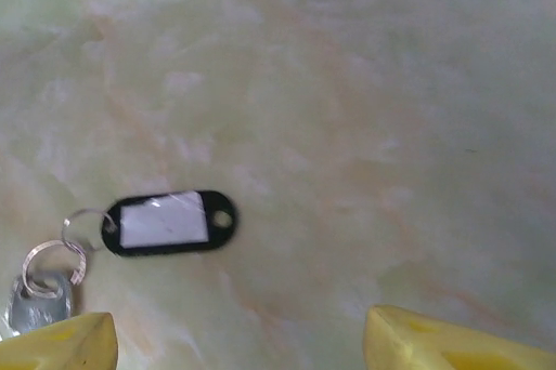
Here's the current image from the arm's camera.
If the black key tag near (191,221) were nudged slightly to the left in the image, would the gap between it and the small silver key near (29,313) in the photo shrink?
yes
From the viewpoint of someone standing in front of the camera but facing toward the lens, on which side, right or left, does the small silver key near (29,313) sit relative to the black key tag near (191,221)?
right
